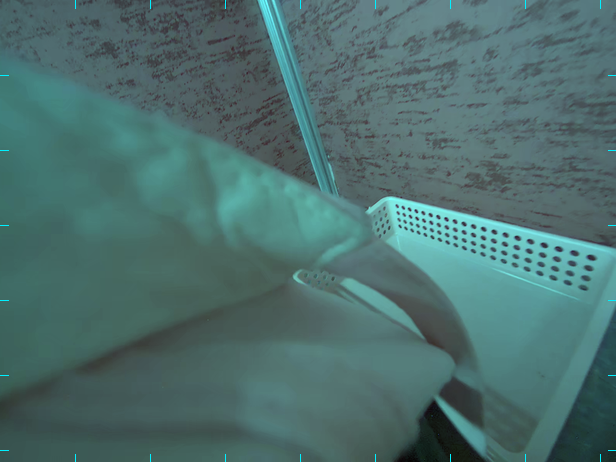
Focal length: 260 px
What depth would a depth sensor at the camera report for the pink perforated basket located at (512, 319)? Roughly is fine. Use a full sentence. The distance from the camera to the pink perforated basket located at (512, 319) is 335 mm.
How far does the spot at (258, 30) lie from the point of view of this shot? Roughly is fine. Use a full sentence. The spot at (258, 30) sits 579 mm from the camera.
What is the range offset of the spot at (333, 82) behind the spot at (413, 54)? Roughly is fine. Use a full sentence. The extra depth of the spot at (333, 82) over the spot at (413, 54) is 169 mm.
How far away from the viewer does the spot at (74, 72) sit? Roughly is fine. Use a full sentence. The camera sees the spot at (74, 72) at a depth of 439 mm.
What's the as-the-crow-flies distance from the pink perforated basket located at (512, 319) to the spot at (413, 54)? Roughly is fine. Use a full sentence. As the crow flies, the pink perforated basket located at (512, 319) to the spot at (413, 54) is 386 mm.
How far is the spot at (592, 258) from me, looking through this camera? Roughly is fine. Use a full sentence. The z-distance from the camera to the spot at (592, 258) is 294 mm.
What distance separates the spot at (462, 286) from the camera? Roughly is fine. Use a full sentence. The depth at the spot at (462, 286) is 398 mm.
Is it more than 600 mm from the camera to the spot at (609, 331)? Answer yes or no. no
